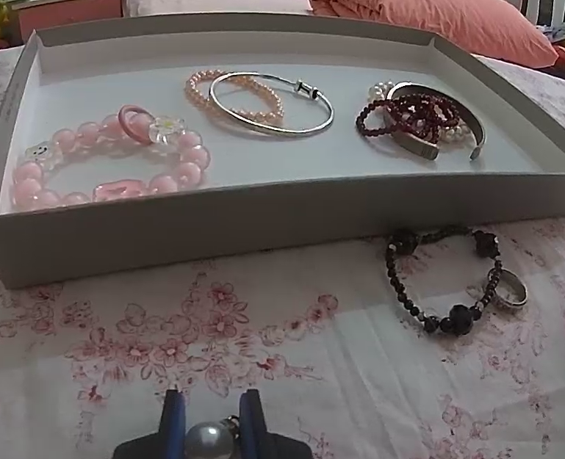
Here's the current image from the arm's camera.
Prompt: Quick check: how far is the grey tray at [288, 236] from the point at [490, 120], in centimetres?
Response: 23

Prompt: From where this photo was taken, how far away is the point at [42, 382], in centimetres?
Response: 12

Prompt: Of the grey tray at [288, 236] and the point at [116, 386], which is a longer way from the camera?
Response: grey tray at [288, 236]

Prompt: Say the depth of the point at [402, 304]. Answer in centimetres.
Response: 17

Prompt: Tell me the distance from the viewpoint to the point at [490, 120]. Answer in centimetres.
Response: 32

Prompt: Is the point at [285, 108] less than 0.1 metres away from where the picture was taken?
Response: no

